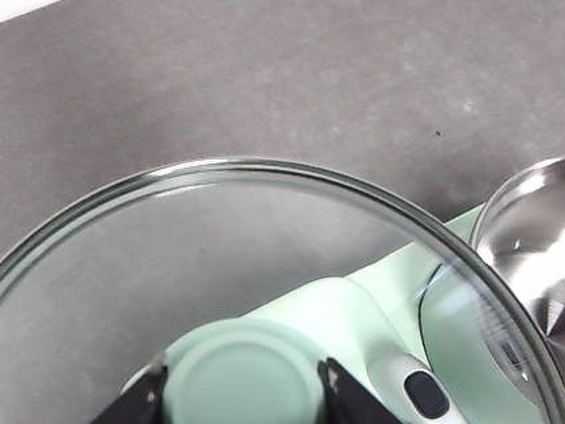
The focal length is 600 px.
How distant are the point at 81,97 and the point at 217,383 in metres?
0.47

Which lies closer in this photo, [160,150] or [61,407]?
[61,407]

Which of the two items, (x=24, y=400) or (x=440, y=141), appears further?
(x=440, y=141)

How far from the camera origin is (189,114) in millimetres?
520

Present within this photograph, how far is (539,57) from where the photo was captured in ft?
1.85

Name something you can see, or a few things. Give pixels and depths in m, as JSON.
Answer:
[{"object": "lid", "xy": [75, 315], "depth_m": 0.416}]

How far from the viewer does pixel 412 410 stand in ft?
0.97

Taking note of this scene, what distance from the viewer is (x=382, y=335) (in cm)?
34.8

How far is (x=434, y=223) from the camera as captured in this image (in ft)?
0.56

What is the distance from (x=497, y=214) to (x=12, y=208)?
0.36 metres

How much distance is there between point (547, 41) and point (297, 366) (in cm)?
55.4

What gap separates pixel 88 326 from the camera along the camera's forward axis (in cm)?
41.6

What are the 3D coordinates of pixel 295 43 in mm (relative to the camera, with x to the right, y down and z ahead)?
(12, -154, 561)

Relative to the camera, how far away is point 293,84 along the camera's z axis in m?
0.54

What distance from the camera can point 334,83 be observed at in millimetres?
541

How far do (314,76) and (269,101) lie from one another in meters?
0.05

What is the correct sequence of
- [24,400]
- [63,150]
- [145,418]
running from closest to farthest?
[145,418] → [24,400] → [63,150]

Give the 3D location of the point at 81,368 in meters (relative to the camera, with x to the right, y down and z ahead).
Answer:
(-0.139, 0.109, 0.406)
